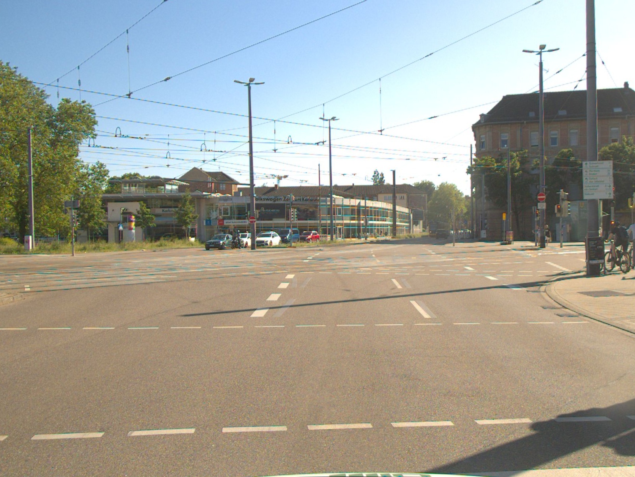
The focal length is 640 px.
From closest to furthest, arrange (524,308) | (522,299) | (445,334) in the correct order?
(445,334), (524,308), (522,299)

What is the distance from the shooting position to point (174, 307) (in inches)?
543

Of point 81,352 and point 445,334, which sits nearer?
point 81,352

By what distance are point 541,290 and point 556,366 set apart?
34.0ft

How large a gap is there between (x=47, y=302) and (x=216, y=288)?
459 centimetres

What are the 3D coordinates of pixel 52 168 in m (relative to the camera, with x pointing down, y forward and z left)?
(-7.25, 71.41, 28.95)

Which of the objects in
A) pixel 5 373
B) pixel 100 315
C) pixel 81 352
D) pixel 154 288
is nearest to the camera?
pixel 5 373

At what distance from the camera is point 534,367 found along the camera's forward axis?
7.44m

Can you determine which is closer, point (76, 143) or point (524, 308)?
point (524, 308)

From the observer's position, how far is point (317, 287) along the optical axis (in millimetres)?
17868

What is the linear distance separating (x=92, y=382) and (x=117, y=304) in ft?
25.0

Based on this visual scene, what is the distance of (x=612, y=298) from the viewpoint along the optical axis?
14502 millimetres

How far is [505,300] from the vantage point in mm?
14893

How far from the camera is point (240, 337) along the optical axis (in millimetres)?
9861

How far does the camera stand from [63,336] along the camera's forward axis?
983 cm

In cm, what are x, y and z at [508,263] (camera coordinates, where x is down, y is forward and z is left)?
(106, 2779, -837)

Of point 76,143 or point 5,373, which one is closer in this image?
point 5,373

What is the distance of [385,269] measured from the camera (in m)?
24.5

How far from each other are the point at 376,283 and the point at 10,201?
5763 centimetres

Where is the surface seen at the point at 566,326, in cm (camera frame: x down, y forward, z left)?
(144, 1076, -424)

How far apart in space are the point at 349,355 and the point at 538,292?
33.2 feet

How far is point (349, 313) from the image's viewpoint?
1259cm

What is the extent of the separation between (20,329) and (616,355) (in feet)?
29.7
